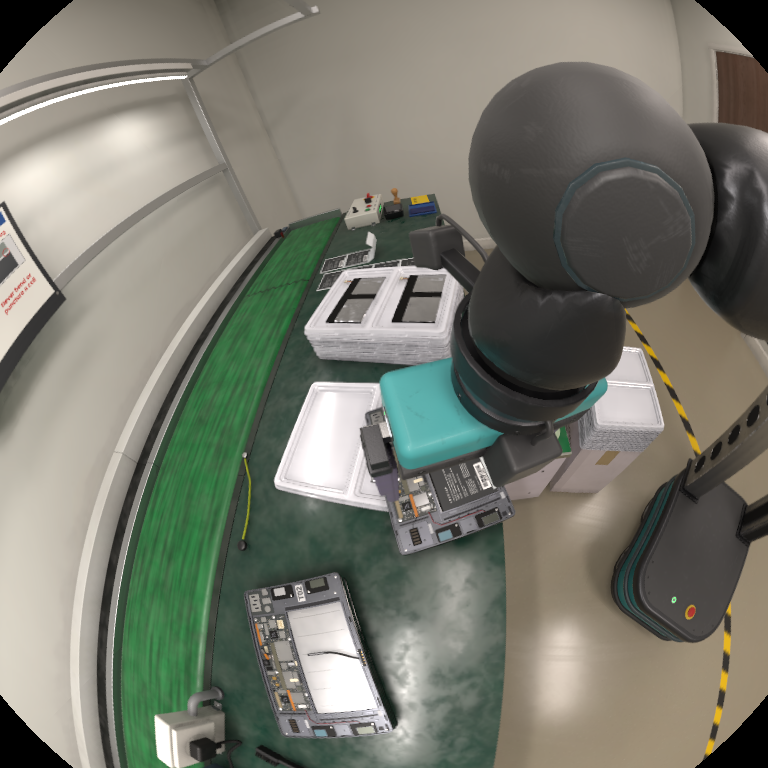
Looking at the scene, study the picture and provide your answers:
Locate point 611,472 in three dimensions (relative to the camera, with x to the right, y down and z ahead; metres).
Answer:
(0.758, 0.295, 0.759)

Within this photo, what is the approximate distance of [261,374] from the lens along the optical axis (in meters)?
0.65

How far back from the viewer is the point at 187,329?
818 millimetres

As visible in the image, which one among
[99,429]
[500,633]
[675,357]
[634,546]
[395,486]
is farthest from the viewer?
[675,357]

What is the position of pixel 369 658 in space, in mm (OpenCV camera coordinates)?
(-18, 341, 258)

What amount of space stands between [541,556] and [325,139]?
8.556ft

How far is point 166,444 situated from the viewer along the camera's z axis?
599 millimetres

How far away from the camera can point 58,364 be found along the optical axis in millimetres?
454

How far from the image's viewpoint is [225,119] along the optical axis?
1.04 meters

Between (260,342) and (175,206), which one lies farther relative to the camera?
(175,206)

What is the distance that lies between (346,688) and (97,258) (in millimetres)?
1186

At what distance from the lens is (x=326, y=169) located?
1.73 m

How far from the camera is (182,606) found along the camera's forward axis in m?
0.34

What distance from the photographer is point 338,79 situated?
1182 mm

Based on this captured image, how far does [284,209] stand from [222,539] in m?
2.06

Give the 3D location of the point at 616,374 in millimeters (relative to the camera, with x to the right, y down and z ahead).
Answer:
(655, -27, 660)

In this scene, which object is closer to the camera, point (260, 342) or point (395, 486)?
point (395, 486)

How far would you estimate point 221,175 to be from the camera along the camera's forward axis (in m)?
1.11

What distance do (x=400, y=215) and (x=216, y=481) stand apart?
1.09 metres

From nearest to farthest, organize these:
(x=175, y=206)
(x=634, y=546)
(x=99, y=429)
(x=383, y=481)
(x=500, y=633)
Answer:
1. (x=383, y=481)
2. (x=500, y=633)
3. (x=99, y=429)
4. (x=634, y=546)
5. (x=175, y=206)

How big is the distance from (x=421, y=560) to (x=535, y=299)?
1.232ft

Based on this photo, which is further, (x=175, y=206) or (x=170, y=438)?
(x=175, y=206)

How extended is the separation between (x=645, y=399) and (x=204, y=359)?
1.26 meters
